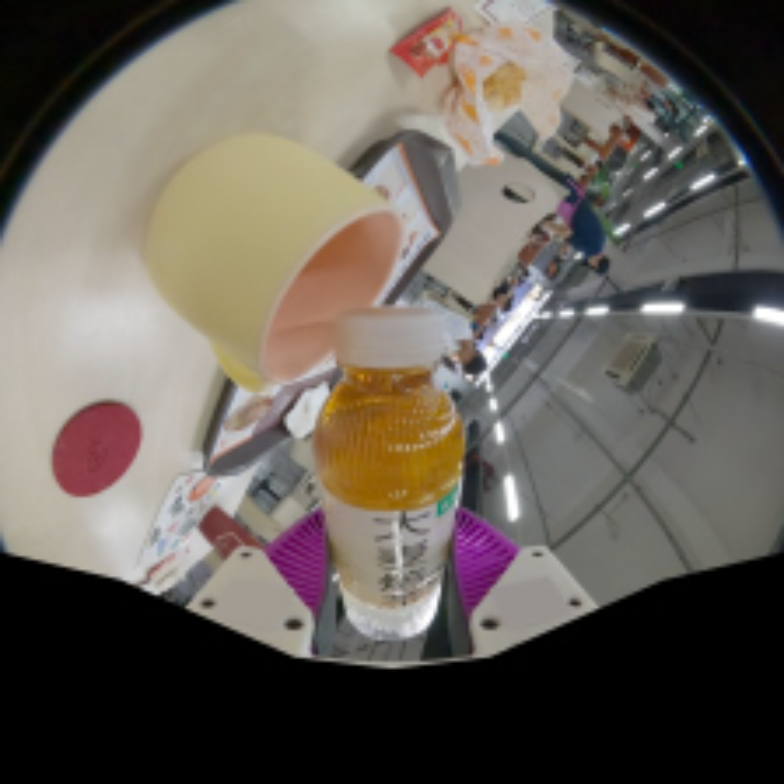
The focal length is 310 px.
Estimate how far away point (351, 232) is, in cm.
11.9
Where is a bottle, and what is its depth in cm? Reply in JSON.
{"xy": [386, 442], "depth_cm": 8.7}
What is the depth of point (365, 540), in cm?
9.8
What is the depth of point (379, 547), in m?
0.098
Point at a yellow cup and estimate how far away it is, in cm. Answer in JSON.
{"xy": [260, 243], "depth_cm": 7.5}
